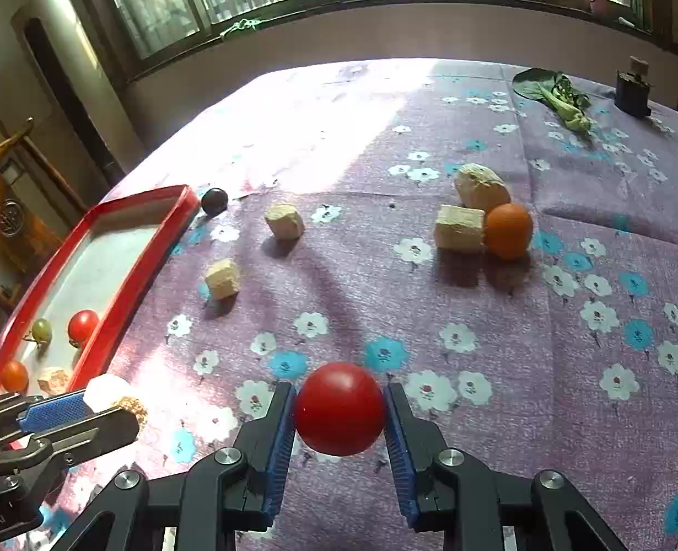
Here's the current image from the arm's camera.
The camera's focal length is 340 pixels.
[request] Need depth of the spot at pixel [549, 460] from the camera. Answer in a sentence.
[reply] The spot at pixel [549, 460] sits about 11.9 centimeters away.
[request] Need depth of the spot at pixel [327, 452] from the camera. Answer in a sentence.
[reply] The spot at pixel [327, 452] sits about 10.6 centimeters away.
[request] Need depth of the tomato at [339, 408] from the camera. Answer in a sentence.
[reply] The tomato at [339, 408] sits about 10.1 centimeters away.
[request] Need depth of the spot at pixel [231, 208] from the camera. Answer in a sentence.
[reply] The spot at pixel [231, 208] sits about 31.3 centimeters away.
